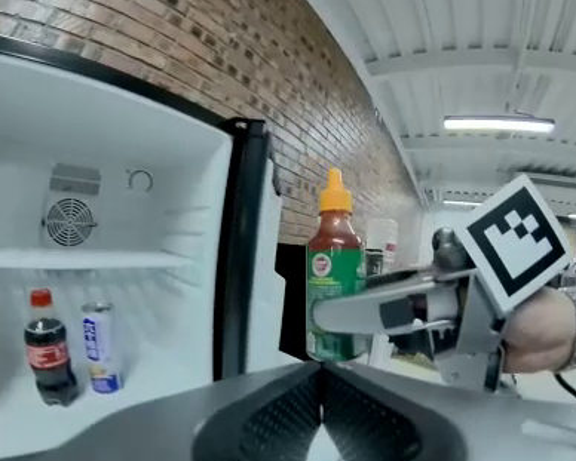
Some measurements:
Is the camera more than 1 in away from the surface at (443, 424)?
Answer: yes
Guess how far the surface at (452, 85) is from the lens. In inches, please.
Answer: 69.7 in
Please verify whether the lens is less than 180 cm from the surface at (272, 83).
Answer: yes
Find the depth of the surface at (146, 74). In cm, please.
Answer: 52.4 cm
